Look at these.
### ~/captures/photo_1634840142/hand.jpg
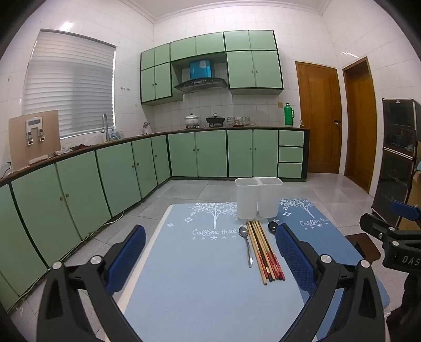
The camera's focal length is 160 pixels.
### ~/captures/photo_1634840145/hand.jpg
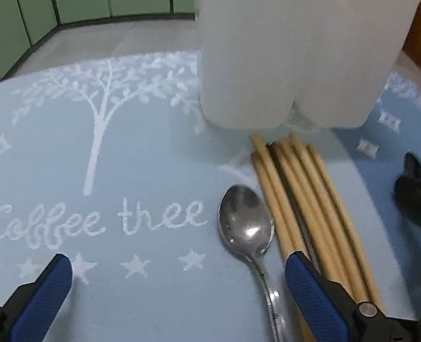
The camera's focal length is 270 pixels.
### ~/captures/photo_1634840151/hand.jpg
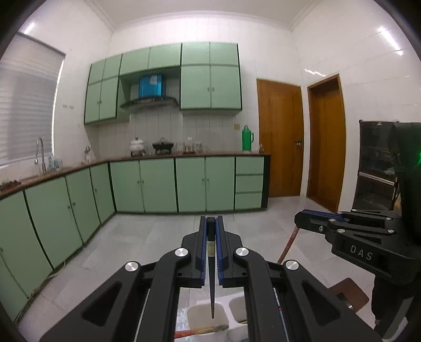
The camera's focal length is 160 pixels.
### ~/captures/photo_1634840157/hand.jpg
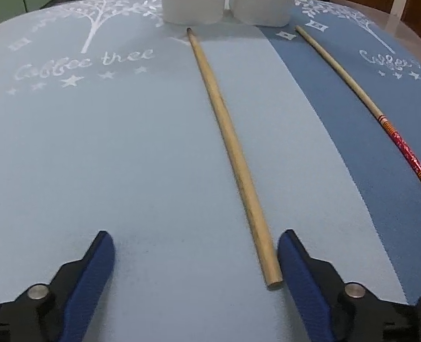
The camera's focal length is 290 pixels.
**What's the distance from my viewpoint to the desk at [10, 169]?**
~0.14 m

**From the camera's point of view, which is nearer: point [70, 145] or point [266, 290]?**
point [266, 290]

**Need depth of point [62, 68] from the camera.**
~0.21 m

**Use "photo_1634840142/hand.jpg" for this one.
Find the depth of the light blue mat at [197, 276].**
~0.31 m

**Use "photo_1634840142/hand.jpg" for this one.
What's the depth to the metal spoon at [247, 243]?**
~0.40 m

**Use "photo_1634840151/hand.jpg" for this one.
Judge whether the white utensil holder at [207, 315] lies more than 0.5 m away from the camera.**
no

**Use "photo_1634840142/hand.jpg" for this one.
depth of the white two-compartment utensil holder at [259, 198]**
~0.49 m

